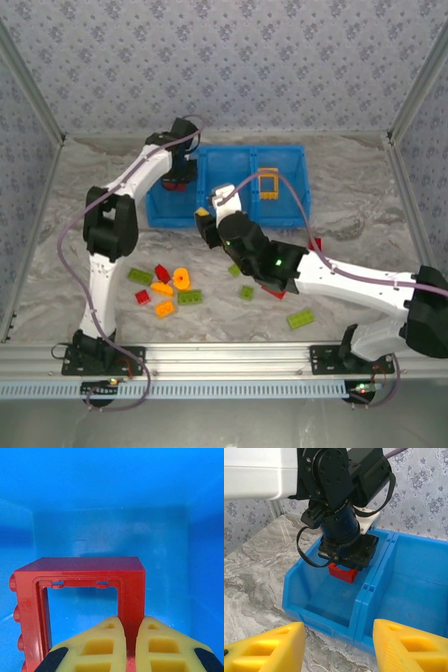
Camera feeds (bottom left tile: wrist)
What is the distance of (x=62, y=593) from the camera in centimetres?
15.2

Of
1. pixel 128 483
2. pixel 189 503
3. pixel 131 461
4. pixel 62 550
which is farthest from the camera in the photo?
pixel 62 550

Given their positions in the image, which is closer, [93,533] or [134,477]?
[134,477]

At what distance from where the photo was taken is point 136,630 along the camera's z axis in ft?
0.24

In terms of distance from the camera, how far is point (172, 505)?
5.30 inches

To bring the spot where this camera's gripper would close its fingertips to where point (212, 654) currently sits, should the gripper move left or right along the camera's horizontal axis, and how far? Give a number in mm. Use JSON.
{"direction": "right", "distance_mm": 22}

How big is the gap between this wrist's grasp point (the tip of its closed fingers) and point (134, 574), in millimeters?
29

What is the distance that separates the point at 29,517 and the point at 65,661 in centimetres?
12.1

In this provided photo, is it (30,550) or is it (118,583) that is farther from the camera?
(30,550)

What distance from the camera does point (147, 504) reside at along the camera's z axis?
134mm

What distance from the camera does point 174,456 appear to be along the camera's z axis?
0.234 feet

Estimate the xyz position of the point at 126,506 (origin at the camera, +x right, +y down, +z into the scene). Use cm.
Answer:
(1.2, -4.0, 13.9)

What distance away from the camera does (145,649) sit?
2.41 inches

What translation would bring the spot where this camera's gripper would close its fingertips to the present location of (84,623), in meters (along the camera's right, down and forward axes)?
(-0.032, 0.017, 0.061)

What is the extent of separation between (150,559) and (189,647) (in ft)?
0.28

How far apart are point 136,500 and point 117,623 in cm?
8.4

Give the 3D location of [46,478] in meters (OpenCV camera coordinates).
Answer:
(-0.032, -0.040, 0.094)

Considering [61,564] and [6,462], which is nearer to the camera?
[6,462]

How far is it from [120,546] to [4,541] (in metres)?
0.08

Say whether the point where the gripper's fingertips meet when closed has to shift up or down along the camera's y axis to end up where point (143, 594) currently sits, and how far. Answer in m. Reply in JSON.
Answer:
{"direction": "up", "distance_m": 0.019}

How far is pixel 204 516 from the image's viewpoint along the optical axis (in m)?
0.11

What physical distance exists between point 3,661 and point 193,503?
159 millimetres

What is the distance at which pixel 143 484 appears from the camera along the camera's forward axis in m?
0.10

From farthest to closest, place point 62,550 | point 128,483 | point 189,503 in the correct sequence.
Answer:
1. point 62,550
2. point 189,503
3. point 128,483

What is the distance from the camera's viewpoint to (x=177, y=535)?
0.14 metres

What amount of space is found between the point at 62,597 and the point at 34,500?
76 mm

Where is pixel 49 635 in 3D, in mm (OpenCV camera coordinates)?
(-34, 42, 103)
